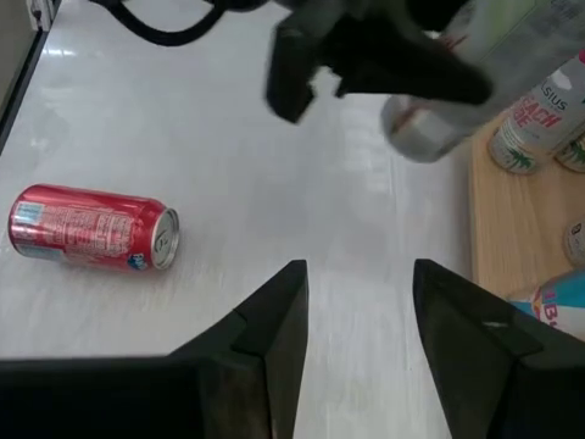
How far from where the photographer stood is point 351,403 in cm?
33.9

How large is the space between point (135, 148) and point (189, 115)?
6.7cm

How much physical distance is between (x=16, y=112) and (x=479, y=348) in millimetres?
524

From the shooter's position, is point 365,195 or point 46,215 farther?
point 365,195

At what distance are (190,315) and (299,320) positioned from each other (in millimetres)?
309

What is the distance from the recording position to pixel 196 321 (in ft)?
1.214

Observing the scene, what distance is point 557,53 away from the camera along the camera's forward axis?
174 millimetres

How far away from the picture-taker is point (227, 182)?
418mm

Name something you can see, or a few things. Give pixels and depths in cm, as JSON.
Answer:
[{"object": "red can", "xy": [95, 228], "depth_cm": 32.5}]

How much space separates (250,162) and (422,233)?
0.193 m

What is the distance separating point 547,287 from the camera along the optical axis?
252mm

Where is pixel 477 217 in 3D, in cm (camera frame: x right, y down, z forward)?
(16.3, -0.2, 33.8)

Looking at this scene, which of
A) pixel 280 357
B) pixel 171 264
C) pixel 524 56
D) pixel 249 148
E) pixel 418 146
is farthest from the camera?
pixel 249 148

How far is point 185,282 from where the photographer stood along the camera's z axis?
0.385m

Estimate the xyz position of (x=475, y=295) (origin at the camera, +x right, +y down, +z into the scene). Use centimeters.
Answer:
(3.9, 1.6, 8.2)

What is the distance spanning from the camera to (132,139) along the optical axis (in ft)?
1.425

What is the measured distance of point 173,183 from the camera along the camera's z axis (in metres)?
0.416

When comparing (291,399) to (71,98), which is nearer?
(291,399)
